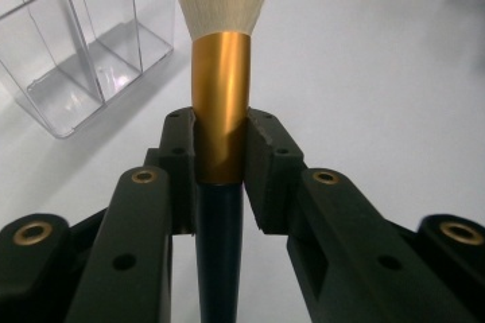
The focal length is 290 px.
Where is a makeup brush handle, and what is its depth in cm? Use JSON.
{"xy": [218, 214], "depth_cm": 10.9}
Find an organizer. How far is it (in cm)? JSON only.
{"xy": [68, 50], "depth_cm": 16.4}
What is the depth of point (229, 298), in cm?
12.2
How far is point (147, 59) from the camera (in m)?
0.23
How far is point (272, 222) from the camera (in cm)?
9.0
